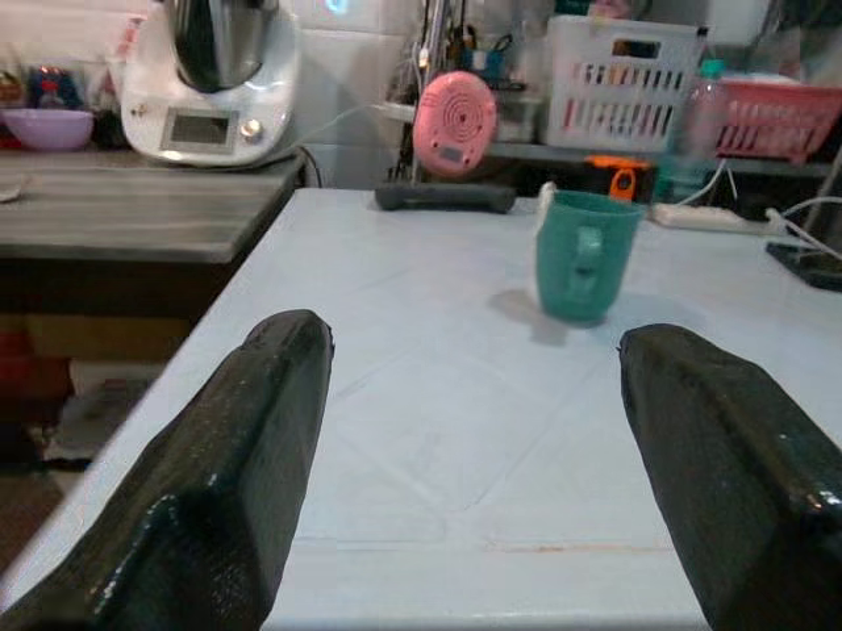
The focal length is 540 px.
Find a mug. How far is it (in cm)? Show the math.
Location: (582, 254)
Endpoints: (536, 249), (625, 266)
Size in pixels = sqrt((625 - 536)^2 + (266 - 249)^2) = 91 px
Physical size ≈ 6.8 cm
Depth = focal length * physical size / size in pixels = 540 * 6.8 / 91 = 40.4 cm
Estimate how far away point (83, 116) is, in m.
1.01
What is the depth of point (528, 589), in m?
0.20
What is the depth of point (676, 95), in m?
0.83
